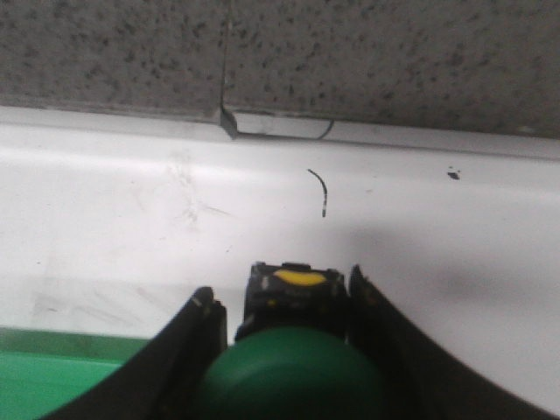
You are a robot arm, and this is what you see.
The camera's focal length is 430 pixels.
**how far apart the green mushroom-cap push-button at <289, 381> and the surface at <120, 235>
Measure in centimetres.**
Straight line: 18.0cm.

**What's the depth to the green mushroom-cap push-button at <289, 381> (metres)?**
Around 0.077m.

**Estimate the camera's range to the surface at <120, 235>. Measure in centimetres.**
Approximately 23.4cm.

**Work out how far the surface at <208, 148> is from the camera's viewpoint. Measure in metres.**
Roughly 0.235m.

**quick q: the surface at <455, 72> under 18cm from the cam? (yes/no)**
yes

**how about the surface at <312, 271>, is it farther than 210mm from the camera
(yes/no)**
no

